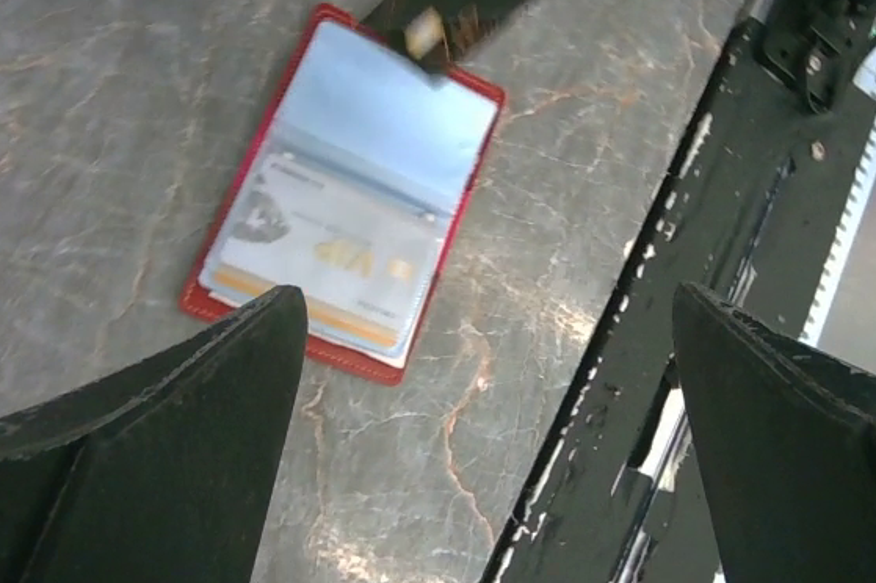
Operator: Would the red holder at 199,304 be on the right or left hand side of a person looking over the camera's shoulder?
Robot: left
Operator: Suppose the left side of the image were blacked out. Would the part of the red holder at 199,304 be hidden?
Robot: yes
